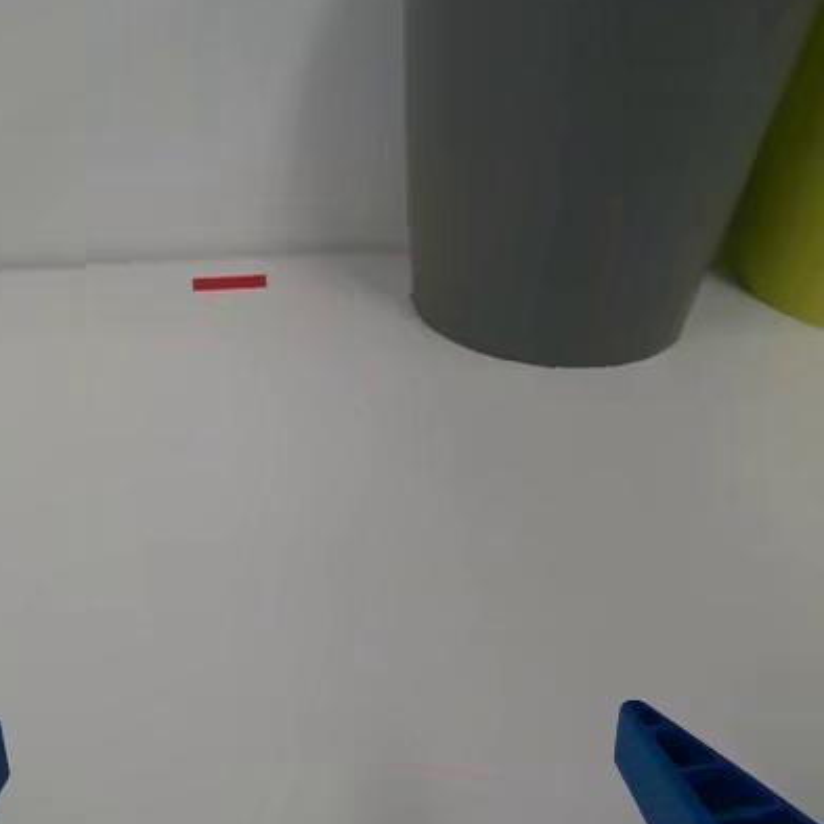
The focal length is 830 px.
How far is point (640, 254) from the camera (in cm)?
38.9
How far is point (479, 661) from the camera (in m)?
0.264
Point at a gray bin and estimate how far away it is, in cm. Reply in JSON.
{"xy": [596, 78], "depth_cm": 33.5}
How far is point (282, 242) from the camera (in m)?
0.543
